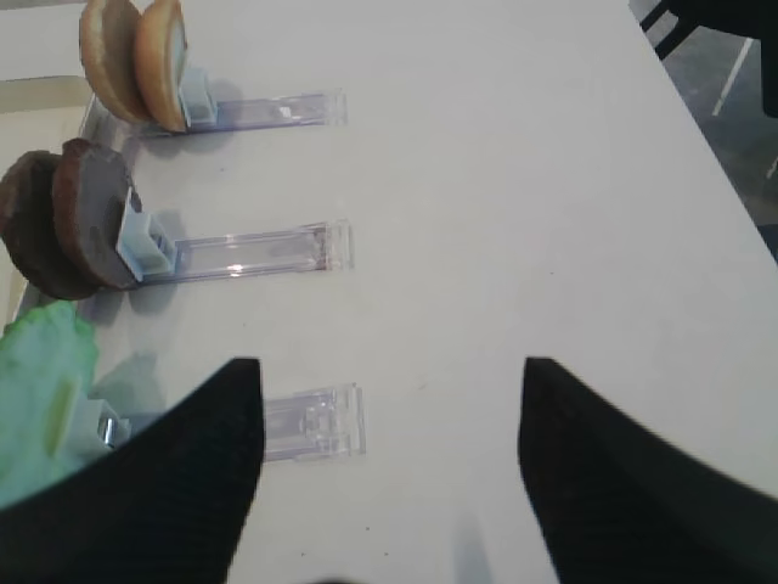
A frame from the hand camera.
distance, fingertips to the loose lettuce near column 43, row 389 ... 22.9 cm
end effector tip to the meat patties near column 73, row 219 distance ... 26.3 cm
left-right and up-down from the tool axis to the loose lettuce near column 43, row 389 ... left by 16.2 cm / down by 8.6 cm
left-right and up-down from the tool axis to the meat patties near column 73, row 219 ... left by 16.7 cm / down by 2.2 cm
